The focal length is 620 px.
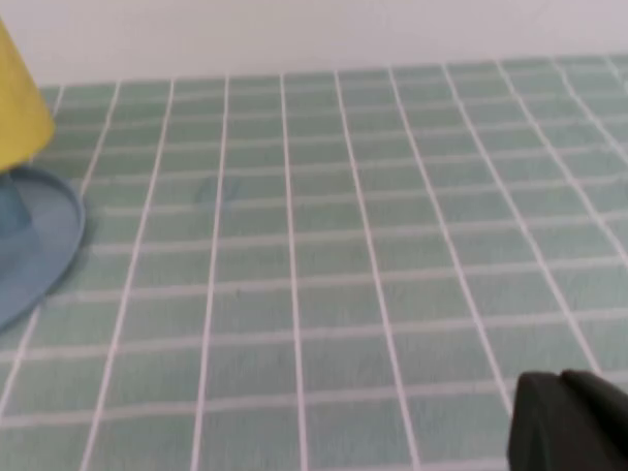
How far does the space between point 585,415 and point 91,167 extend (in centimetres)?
40.9

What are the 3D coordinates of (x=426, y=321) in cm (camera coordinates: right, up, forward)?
(5.9, -4.5, 32.7)

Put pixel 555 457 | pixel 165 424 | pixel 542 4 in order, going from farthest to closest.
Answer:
pixel 542 4 → pixel 165 424 → pixel 555 457

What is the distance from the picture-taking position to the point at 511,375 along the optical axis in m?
0.301

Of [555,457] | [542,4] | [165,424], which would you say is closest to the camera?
[555,457]

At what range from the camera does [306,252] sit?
0.369 metres

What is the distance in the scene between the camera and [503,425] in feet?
0.923

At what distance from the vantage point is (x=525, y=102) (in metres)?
0.497

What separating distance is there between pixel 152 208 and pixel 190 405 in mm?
159

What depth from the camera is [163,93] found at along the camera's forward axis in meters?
0.526

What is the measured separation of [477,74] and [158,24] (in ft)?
0.880

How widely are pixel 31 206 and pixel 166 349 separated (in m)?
0.158

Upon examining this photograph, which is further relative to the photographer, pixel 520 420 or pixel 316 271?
pixel 316 271

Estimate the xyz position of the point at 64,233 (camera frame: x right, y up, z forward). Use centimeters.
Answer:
(-15.2, 0.1, 38.1)

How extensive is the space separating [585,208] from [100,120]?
1.183 ft

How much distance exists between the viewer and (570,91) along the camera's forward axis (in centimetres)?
50.9

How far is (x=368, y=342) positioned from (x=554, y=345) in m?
0.092

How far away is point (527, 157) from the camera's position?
0.441m

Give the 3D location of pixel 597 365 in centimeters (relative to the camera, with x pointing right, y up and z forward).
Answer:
(13.7, -6.3, 30.6)

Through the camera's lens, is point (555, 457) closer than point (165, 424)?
Yes

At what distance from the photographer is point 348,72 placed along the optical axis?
545mm

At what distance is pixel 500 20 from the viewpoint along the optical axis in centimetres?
52.9

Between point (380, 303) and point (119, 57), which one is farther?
point (119, 57)
